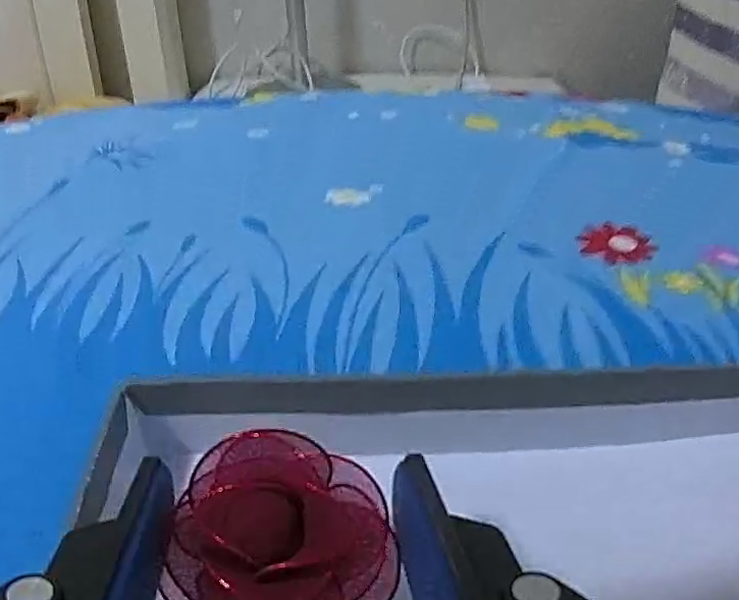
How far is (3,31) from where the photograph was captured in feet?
2.429

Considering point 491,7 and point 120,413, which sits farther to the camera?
point 491,7

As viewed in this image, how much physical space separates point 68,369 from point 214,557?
0.467 ft

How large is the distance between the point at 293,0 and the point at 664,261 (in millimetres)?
613

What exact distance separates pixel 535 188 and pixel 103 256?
0.209 m

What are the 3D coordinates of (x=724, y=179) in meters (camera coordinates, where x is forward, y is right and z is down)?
(0.328, 0.213, -0.071)

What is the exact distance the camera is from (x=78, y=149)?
33.0cm

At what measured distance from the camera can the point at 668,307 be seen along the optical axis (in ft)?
0.788

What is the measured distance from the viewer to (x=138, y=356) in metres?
0.217

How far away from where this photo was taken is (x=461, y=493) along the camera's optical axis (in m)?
0.169

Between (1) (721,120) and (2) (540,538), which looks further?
(1) (721,120)

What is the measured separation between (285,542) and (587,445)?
0.114m

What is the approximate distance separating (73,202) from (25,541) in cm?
18.8

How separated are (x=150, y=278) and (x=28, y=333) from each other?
0.185 ft

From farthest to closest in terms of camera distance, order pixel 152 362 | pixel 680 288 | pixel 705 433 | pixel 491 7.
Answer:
pixel 491 7, pixel 680 288, pixel 152 362, pixel 705 433

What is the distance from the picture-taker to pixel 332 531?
0.329 feet

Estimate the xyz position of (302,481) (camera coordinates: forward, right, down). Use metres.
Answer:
(0.106, -0.011, 0.031)

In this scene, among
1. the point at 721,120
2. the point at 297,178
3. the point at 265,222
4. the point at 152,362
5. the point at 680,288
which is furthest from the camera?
the point at 721,120

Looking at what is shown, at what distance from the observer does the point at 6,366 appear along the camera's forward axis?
210 millimetres

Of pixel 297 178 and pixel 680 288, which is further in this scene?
pixel 297 178

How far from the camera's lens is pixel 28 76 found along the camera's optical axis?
31.15 inches

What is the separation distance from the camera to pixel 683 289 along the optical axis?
24.9cm

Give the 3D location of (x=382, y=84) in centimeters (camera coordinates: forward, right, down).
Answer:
(83.1, 2.3, -29.6)
